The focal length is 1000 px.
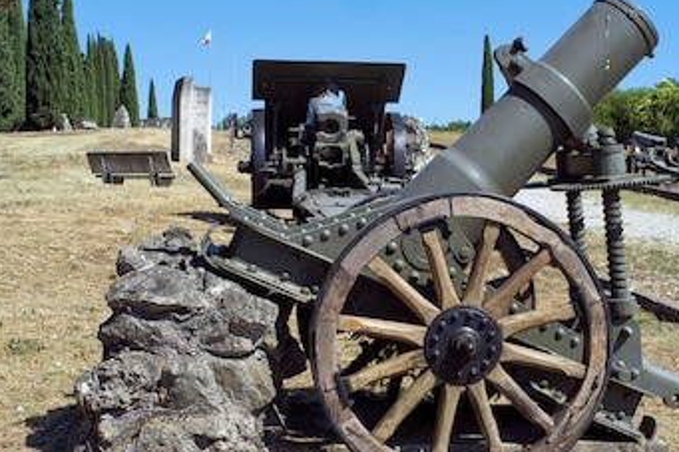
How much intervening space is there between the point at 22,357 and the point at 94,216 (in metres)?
7.25

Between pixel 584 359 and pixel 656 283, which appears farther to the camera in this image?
pixel 656 283

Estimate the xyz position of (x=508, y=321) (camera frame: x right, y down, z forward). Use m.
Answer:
(0.65, 0.36, 3.80)

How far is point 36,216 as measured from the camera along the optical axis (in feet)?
42.7

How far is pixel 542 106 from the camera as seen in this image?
420 cm

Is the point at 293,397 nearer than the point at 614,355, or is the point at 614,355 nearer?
the point at 614,355

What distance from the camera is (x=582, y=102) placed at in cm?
419

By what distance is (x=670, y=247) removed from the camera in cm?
1318

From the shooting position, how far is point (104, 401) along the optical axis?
4.10m

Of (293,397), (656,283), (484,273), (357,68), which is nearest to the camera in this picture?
(484,273)

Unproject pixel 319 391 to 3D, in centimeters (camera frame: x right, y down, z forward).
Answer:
(-7, 62, 380)

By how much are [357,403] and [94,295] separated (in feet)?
15.0

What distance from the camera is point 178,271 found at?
4260 mm

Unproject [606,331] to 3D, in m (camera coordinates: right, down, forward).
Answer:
(1.03, 0.41, 3.84)

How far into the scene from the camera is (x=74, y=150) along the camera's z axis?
23715 millimetres

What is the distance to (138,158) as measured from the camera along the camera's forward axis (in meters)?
17.8

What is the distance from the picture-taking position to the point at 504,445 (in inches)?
153

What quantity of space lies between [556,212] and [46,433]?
49.8 ft

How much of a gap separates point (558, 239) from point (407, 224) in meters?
0.58

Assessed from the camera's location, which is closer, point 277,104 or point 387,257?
point 387,257

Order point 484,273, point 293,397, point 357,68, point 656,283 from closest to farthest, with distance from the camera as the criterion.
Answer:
point 484,273 < point 293,397 < point 656,283 < point 357,68

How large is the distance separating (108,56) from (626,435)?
54.9 metres

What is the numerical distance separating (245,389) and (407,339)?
2.59 ft
